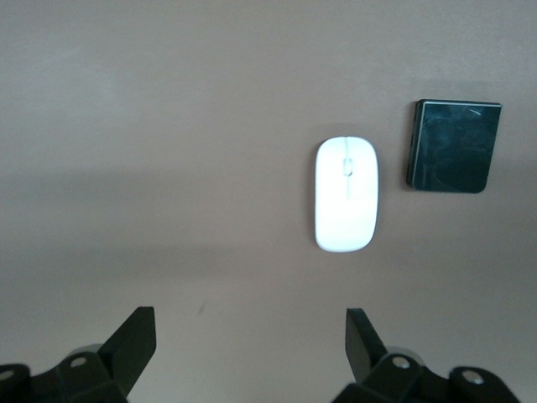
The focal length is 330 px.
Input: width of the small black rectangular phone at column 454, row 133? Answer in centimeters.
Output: My estimate is 7.4 cm.
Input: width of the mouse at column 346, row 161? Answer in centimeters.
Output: My estimate is 5.7 cm.
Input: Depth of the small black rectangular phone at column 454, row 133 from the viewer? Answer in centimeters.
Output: It's about 29.4 cm away.
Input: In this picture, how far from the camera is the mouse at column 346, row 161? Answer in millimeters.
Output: About 292 mm.
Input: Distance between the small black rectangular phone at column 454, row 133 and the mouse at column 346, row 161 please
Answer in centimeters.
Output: 10.3 cm
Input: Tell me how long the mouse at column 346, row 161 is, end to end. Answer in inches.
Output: About 4.3 in.
